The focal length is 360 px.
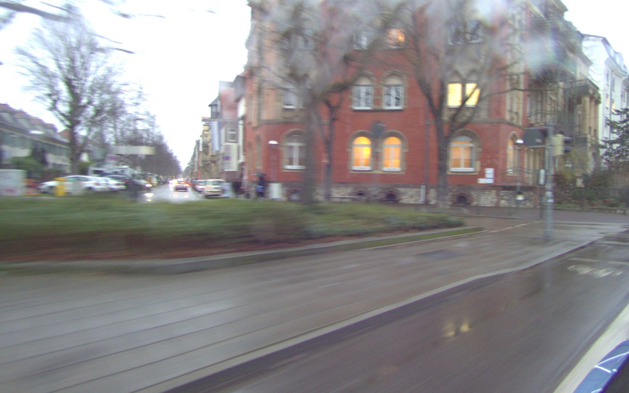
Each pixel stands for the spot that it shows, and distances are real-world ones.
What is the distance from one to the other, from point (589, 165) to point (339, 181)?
21.8 meters

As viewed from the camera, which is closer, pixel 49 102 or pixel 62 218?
pixel 62 218

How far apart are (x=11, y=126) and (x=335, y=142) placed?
39569 mm

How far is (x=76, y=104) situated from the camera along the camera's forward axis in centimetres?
3783

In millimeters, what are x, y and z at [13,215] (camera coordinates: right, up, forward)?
(-4757, -282, 5757)

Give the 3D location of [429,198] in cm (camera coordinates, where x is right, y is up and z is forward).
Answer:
(745, -13, 2361)

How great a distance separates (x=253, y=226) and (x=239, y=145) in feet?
142

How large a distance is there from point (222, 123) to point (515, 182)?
126ft

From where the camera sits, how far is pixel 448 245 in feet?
29.3

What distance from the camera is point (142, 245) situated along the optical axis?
5624mm

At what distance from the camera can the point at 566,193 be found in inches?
881

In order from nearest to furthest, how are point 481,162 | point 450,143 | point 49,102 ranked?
point 450,143, point 481,162, point 49,102

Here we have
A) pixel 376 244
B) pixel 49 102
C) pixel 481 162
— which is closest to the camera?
pixel 376 244

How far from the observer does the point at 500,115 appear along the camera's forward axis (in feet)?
72.8

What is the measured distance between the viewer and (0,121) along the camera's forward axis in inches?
1555

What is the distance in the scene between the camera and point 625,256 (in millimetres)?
8312

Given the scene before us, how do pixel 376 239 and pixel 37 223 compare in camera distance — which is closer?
pixel 37 223

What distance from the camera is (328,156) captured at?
21513mm

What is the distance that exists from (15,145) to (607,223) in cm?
5530

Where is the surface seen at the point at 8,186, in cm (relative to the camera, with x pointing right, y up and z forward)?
(-2006, 61, 2385)

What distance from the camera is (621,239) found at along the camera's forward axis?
10944mm

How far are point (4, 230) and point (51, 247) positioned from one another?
62 centimetres

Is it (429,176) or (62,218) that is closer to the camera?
(62,218)
